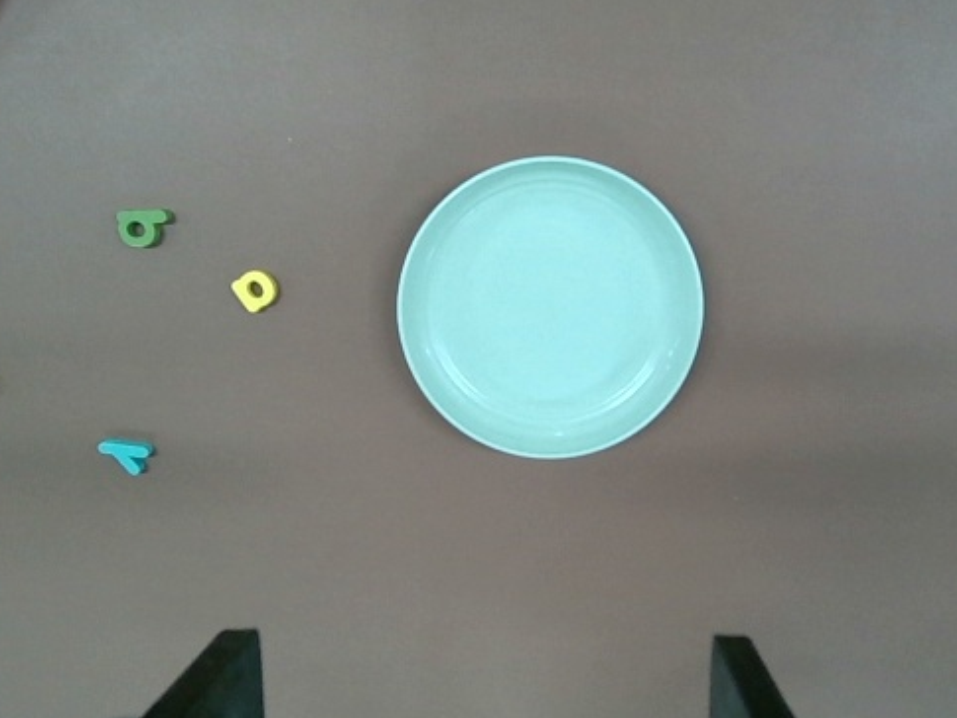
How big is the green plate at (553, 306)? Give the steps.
Physical span ≈ 19.6 cm
Edge pixels: (399, 306), (701, 306)
Apparent span = 701 - 399 = 302 px
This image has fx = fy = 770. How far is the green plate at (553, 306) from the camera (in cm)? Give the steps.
Distance = focal length · physical span / apparent span = 770 · 19.6 / 302 = 50.0 cm
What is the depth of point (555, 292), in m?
0.514
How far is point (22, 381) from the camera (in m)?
0.531
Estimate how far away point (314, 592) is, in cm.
57.6
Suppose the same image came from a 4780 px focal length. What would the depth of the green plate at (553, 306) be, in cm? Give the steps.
Distance = focal length · physical span / apparent span = 4780 · 19.6 / 302 = 310.2 cm
